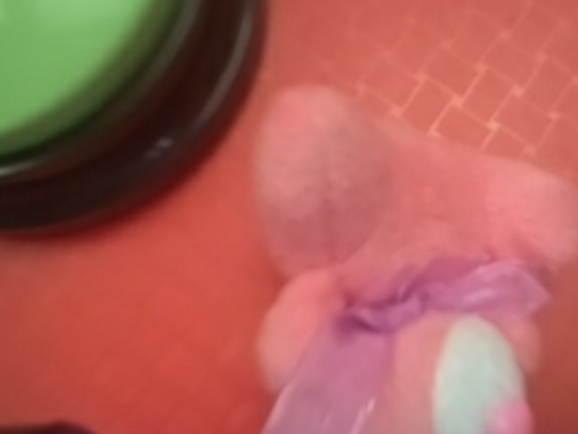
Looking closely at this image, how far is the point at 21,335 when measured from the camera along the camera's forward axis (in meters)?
0.129

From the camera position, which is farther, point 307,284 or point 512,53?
point 512,53

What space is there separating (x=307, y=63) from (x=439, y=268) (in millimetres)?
55

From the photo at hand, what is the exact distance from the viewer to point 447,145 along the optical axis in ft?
0.328

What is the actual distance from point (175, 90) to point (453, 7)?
5.6 cm

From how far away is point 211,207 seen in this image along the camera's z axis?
129mm

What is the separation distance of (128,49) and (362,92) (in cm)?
4.4

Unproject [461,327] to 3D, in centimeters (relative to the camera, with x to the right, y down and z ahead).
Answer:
(2.3, 1.5, 9.0)

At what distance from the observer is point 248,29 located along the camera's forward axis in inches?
4.94

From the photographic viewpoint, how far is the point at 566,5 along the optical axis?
0.125m

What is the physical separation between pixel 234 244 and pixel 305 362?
41 mm

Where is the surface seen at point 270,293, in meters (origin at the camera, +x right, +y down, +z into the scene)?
(-0.004, 0.014, 0.124)

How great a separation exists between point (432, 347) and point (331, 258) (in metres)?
0.018

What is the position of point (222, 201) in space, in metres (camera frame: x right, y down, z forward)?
(-0.013, -0.003, 0.128)

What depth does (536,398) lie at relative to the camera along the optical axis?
0.113m

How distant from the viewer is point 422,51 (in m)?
0.128

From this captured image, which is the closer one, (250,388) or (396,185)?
(396,185)

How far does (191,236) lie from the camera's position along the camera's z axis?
5.05 inches

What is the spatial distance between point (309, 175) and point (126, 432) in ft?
0.214

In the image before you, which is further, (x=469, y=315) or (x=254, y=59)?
(x=254, y=59)

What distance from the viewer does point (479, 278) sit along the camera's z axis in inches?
3.68
